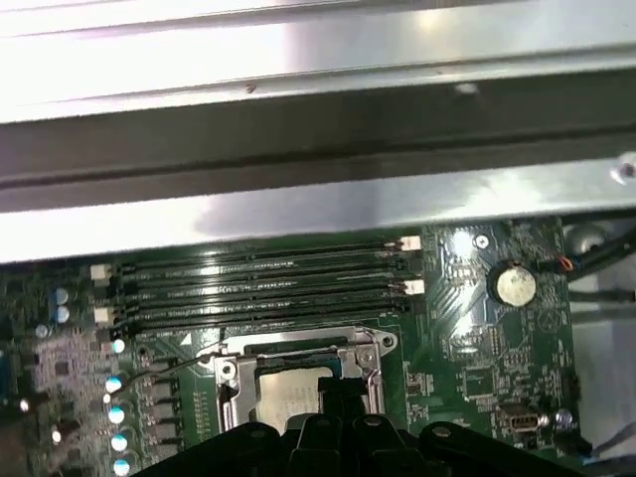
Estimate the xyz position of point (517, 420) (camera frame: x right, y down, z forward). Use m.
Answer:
(0.099, 0.088, 0.193)

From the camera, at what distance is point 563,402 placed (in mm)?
204

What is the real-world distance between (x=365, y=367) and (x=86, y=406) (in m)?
0.147

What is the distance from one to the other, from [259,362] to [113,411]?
0.251 ft

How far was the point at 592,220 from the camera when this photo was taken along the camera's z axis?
216 millimetres

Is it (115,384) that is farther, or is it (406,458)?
(115,384)

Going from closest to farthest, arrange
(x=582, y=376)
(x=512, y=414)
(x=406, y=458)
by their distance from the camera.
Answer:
(x=406, y=458) → (x=512, y=414) → (x=582, y=376)

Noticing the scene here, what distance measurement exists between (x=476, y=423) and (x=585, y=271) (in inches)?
4.02

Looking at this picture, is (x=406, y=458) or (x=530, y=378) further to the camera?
(x=530, y=378)

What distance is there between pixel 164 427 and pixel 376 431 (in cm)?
13.4

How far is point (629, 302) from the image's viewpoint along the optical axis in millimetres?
219

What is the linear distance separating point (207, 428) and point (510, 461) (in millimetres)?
158

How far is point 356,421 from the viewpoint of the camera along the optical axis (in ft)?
0.382

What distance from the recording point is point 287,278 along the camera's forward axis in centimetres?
20.2

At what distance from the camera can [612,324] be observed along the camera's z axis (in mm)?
219

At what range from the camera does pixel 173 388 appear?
201 mm

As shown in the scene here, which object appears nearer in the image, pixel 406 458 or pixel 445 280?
pixel 406 458

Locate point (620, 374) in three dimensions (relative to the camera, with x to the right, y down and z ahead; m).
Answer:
(0.170, 0.073, 0.218)

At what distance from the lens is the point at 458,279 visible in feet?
0.669

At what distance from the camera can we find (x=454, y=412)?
0.204 metres

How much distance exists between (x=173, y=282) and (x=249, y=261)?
41 mm

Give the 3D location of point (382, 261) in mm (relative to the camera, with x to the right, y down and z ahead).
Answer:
(33, 9, 200)

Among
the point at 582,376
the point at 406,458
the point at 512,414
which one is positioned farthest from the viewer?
the point at 582,376
